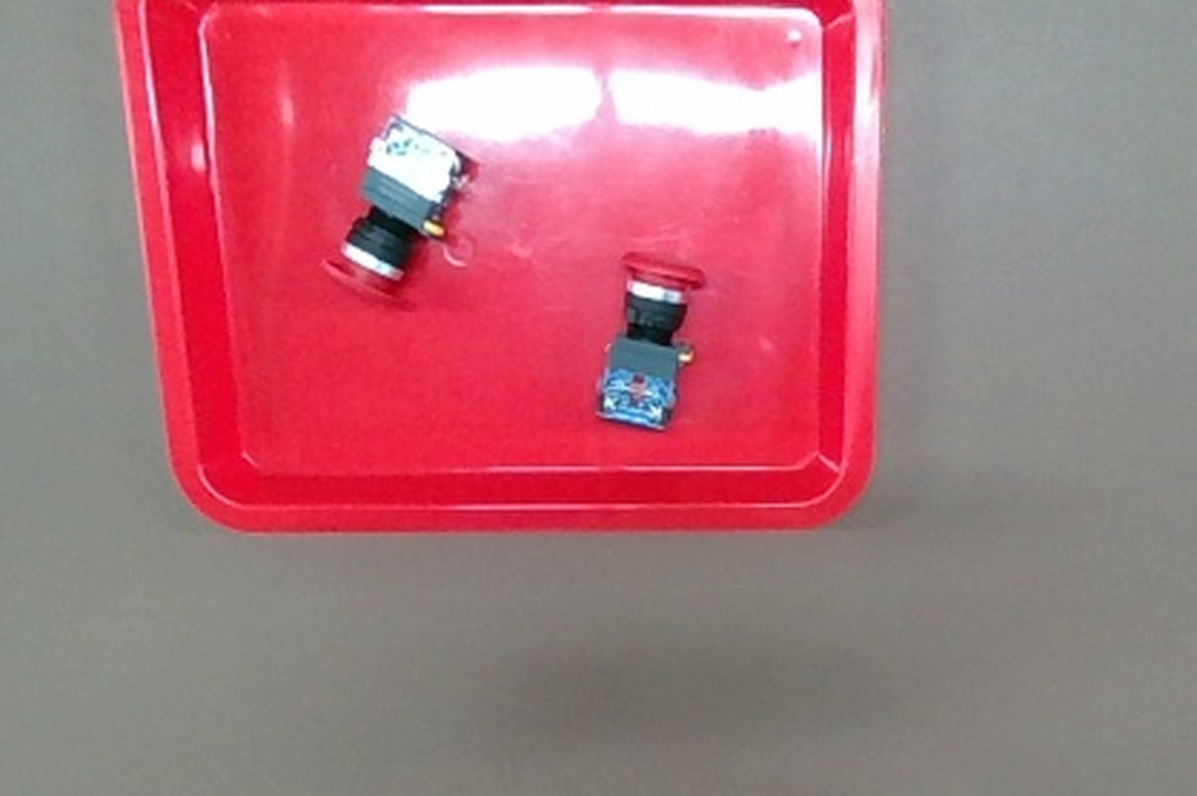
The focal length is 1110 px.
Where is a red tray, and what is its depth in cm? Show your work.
Pixel: (657, 93)
Endpoints: (144, 229), (877, 229)
Apparent size = 877 - 144 = 733 px
Physical size ≈ 33.2 cm
Distance from the camera = focal length · physical size / apparent size = 1110 · 33.2 / 733 = 50.3 cm
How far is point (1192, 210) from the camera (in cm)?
53.1
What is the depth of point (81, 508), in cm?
55.5
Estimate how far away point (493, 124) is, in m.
0.515
